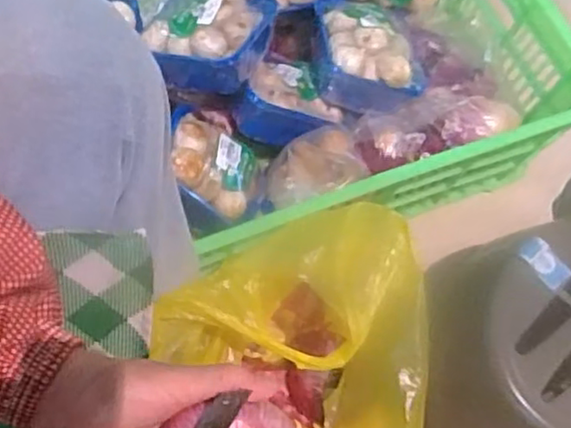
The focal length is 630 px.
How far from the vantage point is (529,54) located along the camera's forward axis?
2.864 ft

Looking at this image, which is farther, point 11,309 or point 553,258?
point 553,258

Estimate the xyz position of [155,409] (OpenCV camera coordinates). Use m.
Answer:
(-0.073, 0.109, 0.338)

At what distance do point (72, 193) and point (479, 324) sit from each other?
407mm

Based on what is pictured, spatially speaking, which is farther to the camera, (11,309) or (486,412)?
(486,412)

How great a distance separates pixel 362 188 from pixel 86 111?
384 millimetres

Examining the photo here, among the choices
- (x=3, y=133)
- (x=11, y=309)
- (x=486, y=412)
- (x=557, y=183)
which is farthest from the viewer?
(x=557, y=183)

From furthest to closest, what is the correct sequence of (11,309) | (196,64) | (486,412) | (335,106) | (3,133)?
1. (335,106)
2. (196,64)
3. (486,412)
4. (3,133)
5. (11,309)

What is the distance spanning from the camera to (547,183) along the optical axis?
943 millimetres

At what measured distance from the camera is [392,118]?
0.804m

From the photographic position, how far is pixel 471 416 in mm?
620

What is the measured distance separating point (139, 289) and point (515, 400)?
1.185ft

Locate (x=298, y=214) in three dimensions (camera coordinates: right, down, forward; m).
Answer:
(0.009, 0.002, 0.650)

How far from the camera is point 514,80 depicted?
87.5cm

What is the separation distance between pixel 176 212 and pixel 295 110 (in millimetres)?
264

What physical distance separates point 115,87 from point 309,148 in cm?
40.0

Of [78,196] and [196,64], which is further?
[196,64]

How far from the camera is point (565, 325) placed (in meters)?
0.634

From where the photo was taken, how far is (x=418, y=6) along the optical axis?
867mm

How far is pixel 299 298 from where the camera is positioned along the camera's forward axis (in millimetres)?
791

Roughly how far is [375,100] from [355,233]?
0.776ft

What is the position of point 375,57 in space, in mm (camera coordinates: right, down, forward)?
(91, -169, 758)

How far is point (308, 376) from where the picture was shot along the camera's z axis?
71.9 centimetres
